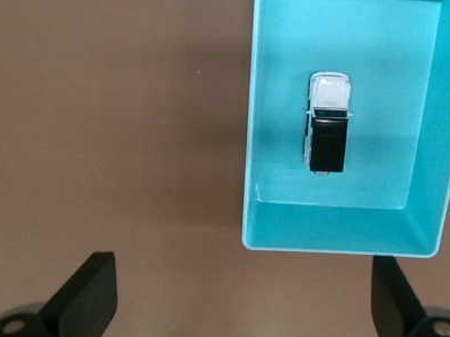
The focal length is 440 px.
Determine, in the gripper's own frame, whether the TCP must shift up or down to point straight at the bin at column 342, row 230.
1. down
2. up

1

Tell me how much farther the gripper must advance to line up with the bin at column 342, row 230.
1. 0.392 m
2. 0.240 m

1

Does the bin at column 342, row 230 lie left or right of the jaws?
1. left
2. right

2

